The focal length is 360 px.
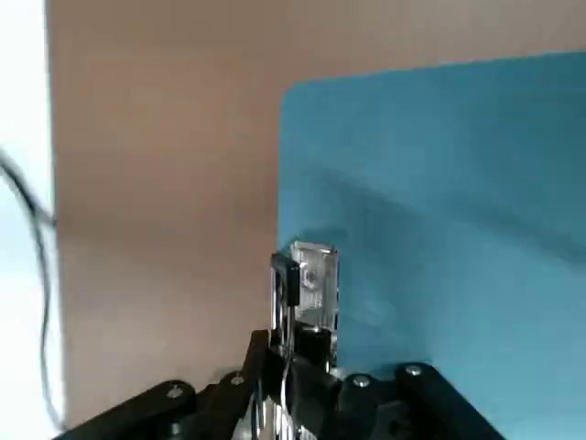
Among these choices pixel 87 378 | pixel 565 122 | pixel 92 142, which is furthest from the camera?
pixel 87 378

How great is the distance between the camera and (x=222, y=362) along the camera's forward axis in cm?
34.9

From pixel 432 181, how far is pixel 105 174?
0.30 m

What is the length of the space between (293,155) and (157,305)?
25.7cm

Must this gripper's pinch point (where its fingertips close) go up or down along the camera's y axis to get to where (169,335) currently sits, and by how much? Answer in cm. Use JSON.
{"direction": "down", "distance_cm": 5.9}

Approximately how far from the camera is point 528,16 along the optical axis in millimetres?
263

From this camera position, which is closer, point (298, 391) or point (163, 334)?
point (298, 391)

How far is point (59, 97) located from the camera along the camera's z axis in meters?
0.34

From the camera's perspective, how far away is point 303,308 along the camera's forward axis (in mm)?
161

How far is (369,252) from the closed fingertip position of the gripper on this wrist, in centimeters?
6.8

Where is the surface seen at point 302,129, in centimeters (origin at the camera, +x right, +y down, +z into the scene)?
(0.4, -4.2, 16.1)

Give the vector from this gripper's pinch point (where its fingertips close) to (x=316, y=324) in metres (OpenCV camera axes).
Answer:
(0.019, -0.008, 0.004)

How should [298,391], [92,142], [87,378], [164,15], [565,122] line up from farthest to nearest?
1. [87,378]
2. [92,142]
3. [164,15]
4. [565,122]
5. [298,391]

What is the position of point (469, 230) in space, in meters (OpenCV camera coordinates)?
(0.089, 0.005, 0.180)

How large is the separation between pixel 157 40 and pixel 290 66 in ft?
0.41

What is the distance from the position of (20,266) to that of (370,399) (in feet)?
1.37

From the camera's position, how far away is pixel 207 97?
12.35 inches

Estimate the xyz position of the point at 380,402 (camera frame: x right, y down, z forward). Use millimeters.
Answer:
(23, 49, 96)

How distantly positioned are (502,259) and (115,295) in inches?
13.54

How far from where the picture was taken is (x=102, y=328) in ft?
1.21

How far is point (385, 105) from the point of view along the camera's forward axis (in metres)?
0.17

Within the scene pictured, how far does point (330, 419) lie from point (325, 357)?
80mm

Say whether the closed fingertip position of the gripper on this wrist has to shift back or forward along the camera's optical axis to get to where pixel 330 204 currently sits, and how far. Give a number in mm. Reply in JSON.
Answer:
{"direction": "forward", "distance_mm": 29}

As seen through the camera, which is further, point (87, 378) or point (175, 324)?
point (87, 378)

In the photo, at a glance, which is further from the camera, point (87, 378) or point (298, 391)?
point (87, 378)

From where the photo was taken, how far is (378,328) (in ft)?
0.60

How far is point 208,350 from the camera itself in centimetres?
35.0
